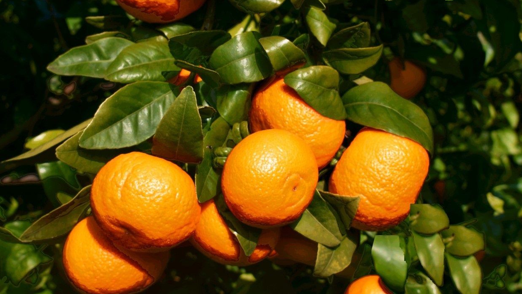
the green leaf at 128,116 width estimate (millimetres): 35
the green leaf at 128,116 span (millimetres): 68
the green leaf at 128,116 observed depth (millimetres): 521
